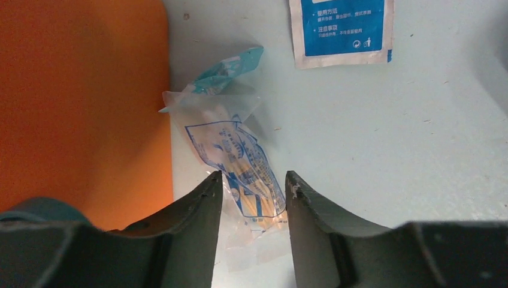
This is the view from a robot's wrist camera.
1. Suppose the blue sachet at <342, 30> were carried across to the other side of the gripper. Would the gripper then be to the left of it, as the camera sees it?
No
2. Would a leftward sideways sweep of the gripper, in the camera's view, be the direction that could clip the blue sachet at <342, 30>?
No
